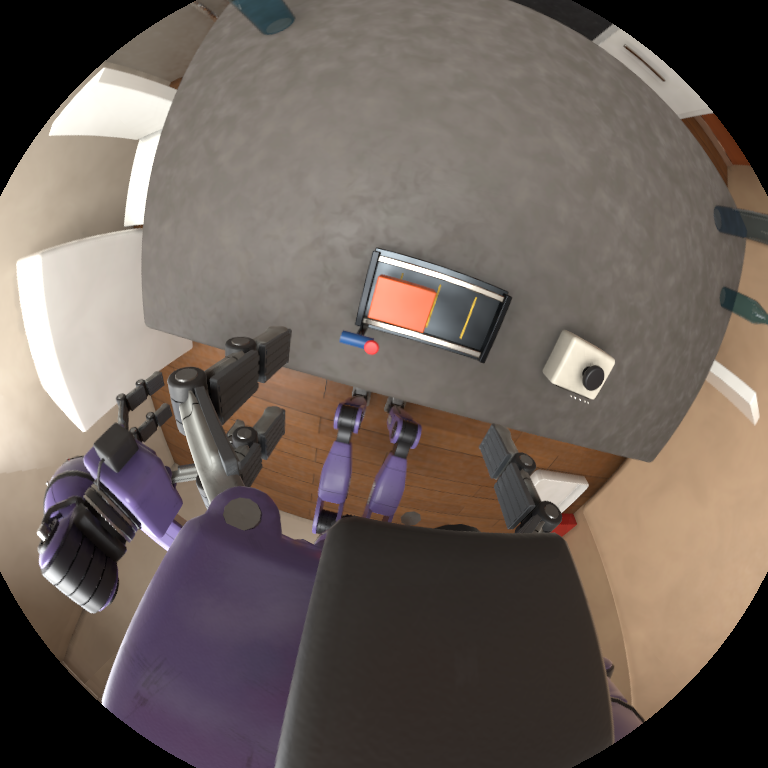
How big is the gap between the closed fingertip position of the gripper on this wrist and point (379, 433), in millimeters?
1382

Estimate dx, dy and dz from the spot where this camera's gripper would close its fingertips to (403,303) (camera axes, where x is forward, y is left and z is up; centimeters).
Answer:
(17.7, -2.3, 12.4)

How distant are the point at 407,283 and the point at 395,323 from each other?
57 millimetres

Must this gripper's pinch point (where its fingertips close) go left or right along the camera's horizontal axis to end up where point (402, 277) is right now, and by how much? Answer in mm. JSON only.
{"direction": "right", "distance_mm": 25}

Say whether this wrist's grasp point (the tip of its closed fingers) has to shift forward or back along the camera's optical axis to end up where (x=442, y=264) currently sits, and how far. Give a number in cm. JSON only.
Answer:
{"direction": "forward", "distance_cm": 21.0}

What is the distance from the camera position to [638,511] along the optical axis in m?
1.030

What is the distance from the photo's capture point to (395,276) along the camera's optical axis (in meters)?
0.368

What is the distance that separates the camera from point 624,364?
0.397m

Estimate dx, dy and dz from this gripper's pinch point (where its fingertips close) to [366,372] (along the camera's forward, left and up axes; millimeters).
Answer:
(318, 35, 38)

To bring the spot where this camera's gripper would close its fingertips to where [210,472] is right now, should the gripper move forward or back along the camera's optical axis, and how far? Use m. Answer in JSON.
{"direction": "back", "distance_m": 0.104}

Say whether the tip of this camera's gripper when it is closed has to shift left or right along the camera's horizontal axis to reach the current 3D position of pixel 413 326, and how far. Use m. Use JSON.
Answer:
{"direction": "right", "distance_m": 0.037}

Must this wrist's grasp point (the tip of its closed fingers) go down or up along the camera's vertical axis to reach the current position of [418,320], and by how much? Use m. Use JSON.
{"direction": "up", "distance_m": 0.103}

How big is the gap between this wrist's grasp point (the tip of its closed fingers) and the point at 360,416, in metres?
0.717

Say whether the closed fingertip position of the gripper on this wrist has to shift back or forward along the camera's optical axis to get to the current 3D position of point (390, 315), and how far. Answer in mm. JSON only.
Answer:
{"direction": "forward", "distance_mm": 187}

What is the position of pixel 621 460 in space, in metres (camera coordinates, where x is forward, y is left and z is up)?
(1.498, -2.077, -0.669)

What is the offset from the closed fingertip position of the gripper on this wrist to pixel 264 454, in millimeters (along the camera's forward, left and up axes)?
(-16, 74, -25)

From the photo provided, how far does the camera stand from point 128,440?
139mm

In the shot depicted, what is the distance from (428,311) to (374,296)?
75mm

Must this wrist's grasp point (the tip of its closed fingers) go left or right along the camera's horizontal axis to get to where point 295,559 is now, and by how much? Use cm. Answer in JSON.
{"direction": "left", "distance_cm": 1.8}

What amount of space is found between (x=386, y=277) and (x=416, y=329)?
8.2 centimetres
